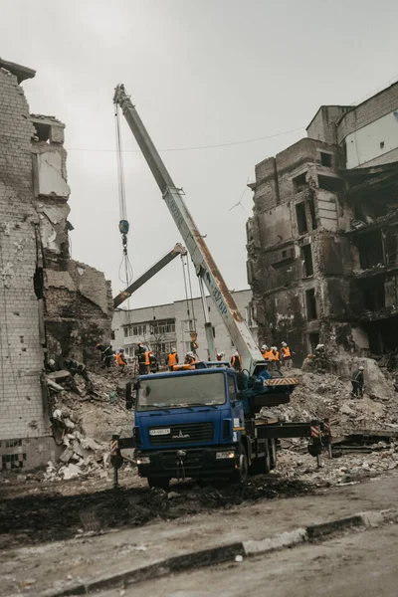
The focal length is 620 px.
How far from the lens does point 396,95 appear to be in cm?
3941

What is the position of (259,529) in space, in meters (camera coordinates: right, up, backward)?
(0.69, -2.67, -7.13)

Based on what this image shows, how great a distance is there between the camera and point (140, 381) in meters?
11.1

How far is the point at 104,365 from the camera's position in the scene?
25.0 meters

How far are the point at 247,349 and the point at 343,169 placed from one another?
28.4 meters

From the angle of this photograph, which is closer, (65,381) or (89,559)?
(89,559)

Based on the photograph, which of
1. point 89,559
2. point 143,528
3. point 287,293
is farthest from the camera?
point 287,293

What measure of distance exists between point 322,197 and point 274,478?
2940 cm

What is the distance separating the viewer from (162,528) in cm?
764

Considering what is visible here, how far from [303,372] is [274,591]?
24.7 meters

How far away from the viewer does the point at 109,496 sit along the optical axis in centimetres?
1087

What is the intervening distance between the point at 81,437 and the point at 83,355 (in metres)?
10.4

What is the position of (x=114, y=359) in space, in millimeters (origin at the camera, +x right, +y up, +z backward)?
(-3601, -2621, -26453)

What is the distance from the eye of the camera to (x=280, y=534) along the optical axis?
665cm

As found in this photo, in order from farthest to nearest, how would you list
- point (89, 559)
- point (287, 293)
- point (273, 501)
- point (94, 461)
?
point (287, 293)
point (94, 461)
point (273, 501)
point (89, 559)

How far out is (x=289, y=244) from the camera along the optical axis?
40.0 m

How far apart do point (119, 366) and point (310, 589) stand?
827 inches

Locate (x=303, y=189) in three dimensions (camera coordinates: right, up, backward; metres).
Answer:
(6.73, 6.98, -39.59)

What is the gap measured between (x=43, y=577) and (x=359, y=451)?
11226 mm

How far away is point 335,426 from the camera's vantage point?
21.0m

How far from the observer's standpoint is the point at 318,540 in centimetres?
673

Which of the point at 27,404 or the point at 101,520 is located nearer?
the point at 101,520

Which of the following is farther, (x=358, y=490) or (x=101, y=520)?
(x=358, y=490)
